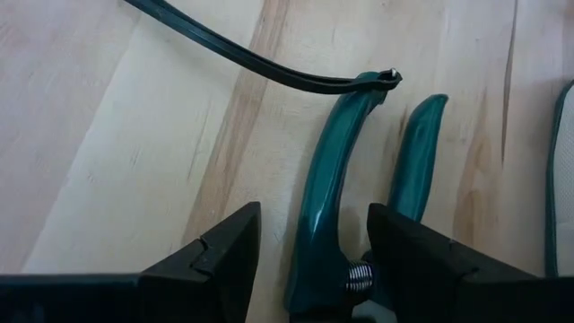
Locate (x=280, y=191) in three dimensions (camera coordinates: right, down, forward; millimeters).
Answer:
(-4, 11, 114)

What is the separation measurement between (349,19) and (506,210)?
11.5 cm

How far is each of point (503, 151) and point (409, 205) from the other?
72 mm

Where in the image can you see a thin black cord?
(251, 58)

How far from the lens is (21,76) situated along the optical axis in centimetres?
10.1

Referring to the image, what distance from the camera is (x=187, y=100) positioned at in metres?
0.11

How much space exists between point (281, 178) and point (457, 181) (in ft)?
0.27

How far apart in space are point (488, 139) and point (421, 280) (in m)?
0.10

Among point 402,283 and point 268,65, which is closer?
point 402,283

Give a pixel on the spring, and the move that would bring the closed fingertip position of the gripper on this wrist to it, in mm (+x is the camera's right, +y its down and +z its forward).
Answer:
(360,274), offset (15, 20, -8)

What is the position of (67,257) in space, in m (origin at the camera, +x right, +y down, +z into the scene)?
(-0.074, 0.031, 0.096)

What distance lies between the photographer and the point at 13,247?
93 mm

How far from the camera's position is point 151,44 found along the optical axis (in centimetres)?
11.2

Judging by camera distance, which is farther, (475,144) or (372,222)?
(475,144)

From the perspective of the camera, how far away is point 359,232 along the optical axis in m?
0.12

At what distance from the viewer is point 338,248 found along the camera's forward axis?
0.10m

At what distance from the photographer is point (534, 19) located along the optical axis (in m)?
0.16

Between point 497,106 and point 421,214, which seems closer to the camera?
point 421,214

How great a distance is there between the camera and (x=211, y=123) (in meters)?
0.11
